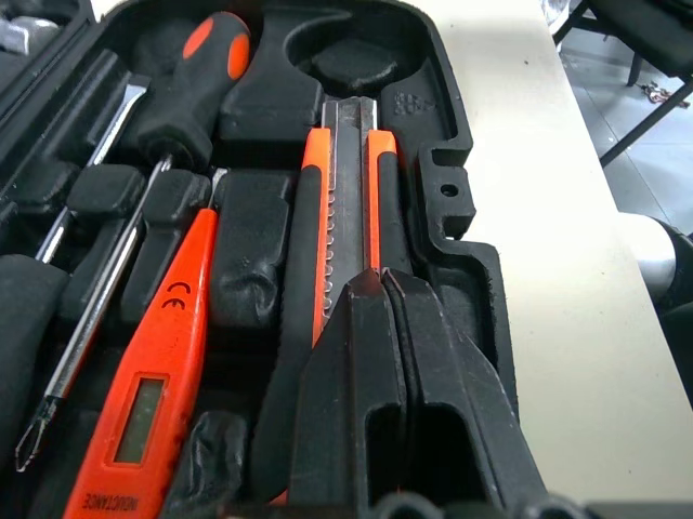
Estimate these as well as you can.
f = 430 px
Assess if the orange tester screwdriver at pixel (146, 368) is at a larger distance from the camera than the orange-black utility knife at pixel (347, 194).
no
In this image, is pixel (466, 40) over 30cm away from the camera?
no
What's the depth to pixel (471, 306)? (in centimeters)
9.9cm
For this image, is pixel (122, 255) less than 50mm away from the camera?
no
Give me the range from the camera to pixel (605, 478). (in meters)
0.090m
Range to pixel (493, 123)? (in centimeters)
15.9cm
